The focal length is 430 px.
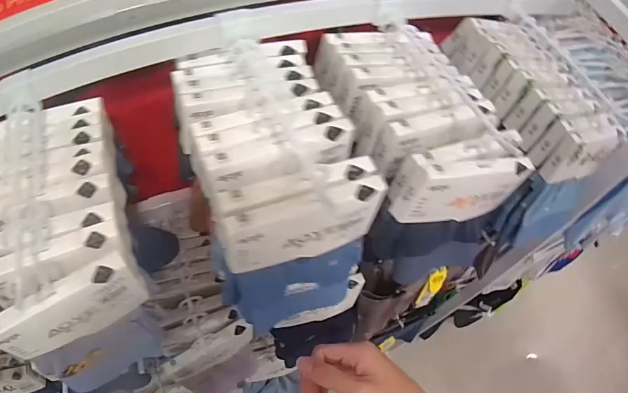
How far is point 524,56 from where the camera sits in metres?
0.443

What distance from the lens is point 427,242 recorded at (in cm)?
38.4

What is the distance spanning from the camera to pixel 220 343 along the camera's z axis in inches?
18.91

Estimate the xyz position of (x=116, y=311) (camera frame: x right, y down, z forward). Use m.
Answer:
(-0.148, 0.084, 0.289)

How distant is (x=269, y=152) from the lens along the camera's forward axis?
32.3 centimetres

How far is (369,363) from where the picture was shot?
0.364 m

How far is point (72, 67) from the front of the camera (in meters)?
0.298

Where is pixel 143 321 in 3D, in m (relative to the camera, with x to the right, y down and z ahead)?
(-0.142, 0.104, 0.329)

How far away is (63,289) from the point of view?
24.0 cm

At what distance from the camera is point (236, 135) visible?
1.064ft

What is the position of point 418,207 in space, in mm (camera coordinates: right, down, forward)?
(86, 8, 345)

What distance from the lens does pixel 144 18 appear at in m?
0.342
